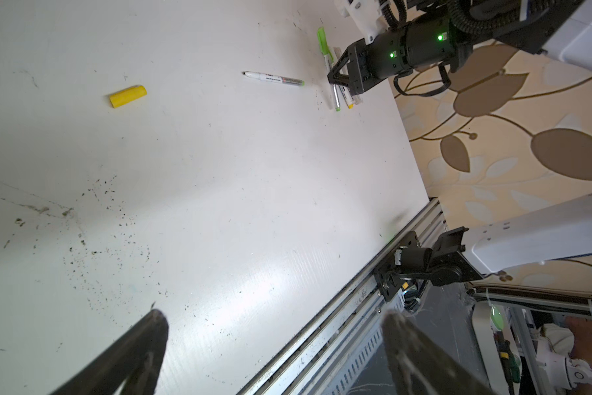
- Are the gripper fingertips closer than 10 centimetres to the yellow cap at [121, 97]? (Y/N)
- N.
